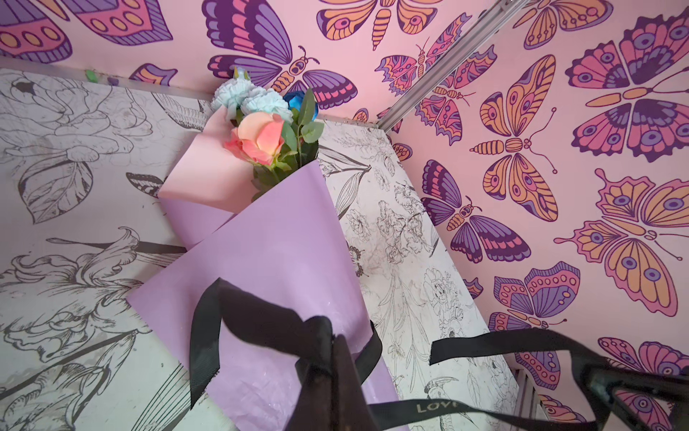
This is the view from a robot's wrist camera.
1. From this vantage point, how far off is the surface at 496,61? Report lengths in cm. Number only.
57.4
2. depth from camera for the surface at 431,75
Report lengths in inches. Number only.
25.8
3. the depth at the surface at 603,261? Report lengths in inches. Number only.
19.5
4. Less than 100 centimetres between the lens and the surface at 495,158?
Yes.
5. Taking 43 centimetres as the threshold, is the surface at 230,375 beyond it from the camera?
No.
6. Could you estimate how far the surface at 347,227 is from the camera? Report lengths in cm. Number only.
44.7
